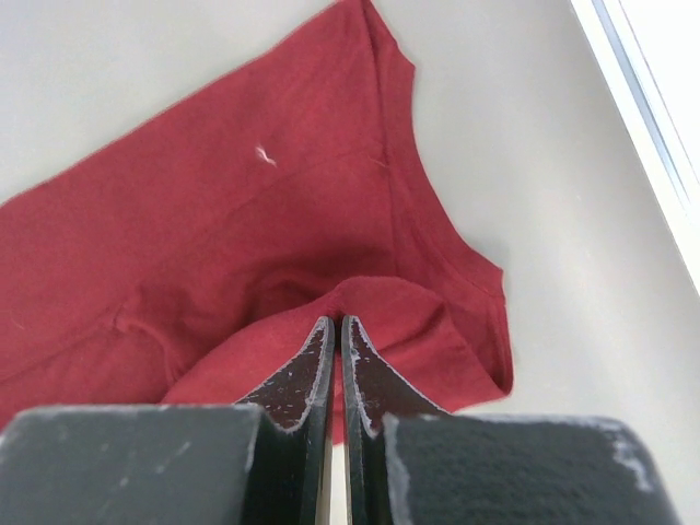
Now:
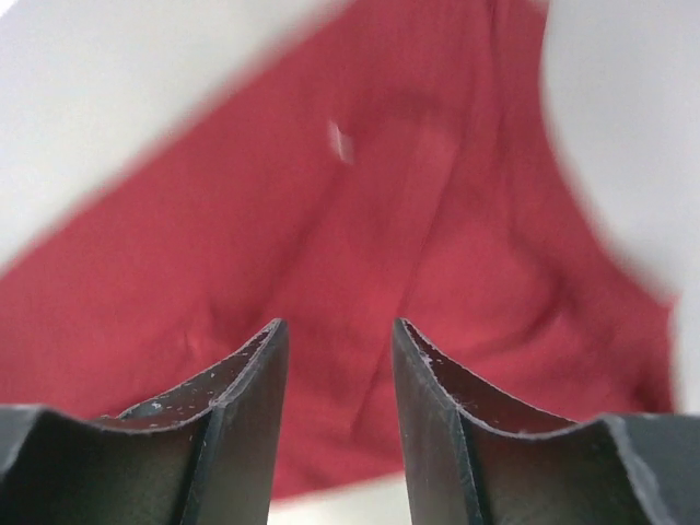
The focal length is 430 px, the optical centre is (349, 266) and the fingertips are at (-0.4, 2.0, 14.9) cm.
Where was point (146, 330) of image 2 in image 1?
[73, 316]
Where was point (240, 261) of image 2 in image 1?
[174, 252]
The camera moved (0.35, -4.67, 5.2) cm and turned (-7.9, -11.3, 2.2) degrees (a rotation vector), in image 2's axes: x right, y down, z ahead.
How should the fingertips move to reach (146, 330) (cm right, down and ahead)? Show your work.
Match in image 1: (73, 316)
Lens distortion: small
Corrected for the turn = (73, 316) rotated by (7.9, 11.3, -2.2) degrees = (183, 262)
Parallax in y = 262 − 330 = -68 px
Pixels from centre = 262 − 266 = -4 px
Depth = (focal length × move down − pixels from centre × move ahead) ÷ parallax = (430 × (-4.67) − (-4) × 5.2) ÷ (-68) = (-2008.1 − (-20.8)) ÷ (-68) = -1987.3 ÷ (-68) = 29.2 cm
Right of the camera ≈ -14.0 cm
Down from the camera ≈ 4.4 cm
Offset = (right, down, depth) − fingertips = (-14.0, 4.4, 29.2) − (-0.4, 2.0, 14.9) = (-13.6, 2.4, 14.3) cm
Would closing now pinch that exact spot? no
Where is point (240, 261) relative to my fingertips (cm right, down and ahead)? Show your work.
Match in image 1: (174, 252)
Lens distortion: small
Corrected for the turn = (174, 252) rotated by (7.9, 11.3, -2.2) degrees = (264, 199)
Parallax in y = 199 − 261 = -62 px
Pixels from centre = 199 − 266 = -67 px
Depth = (focal length × move down − pixels from centre × move ahead) ÷ parallax = (430 × (-4.67) − (-67) × 5.2) ÷ (-62) = (-2008.1 − (-348.4)) ÷ (-62) = -1659.7 ÷ (-62) = 26.8 cm
Right of the camera = (x − centre x) × depth ÷ focal length = (240 − 349) × 26.8 ÷ 430 = -6.8 cm
Down from the camera = (y − centre y) × depth ÷ focal length = (261 − 266) × 26.8 ÷ 430 = -0.3 cm
Offset = (right, down, depth) − fingertips = (-6.8, -0.3, 26.8) − (-0.4, 2.0, 14.9) = (-6.4, -2.3, 11.9) cm
Would closing now pinch that exact spot? no
